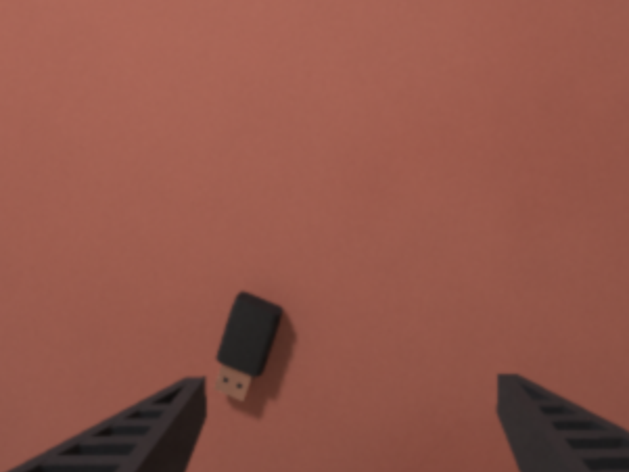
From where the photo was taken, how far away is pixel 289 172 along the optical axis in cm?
22.6

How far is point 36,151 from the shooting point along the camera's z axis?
24.9 centimetres

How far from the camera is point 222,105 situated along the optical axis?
0.23m

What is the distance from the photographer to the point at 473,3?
194mm

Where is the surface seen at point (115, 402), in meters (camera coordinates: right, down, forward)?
(-0.076, 0.064, 0.274)

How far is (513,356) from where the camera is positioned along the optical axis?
8.82 inches

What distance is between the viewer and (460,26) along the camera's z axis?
197 millimetres

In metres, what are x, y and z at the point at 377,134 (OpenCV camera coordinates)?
(0.020, -0.032, 0.214)

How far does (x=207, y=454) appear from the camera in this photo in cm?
27.0

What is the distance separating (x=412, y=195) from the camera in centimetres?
21.7
